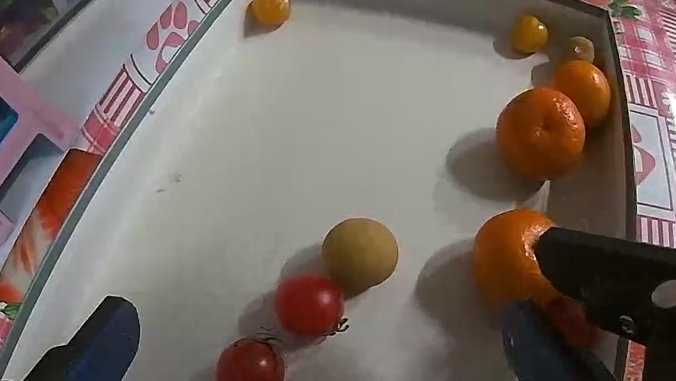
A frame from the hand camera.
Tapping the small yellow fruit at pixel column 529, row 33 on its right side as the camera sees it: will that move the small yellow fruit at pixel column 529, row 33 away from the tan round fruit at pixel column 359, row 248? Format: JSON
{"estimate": "no"}
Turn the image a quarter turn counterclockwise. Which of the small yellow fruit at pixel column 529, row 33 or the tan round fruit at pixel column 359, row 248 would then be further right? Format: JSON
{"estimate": "the tan round fruit"}
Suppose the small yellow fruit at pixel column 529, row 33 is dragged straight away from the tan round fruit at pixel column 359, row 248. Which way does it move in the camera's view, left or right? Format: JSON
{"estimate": "right"}
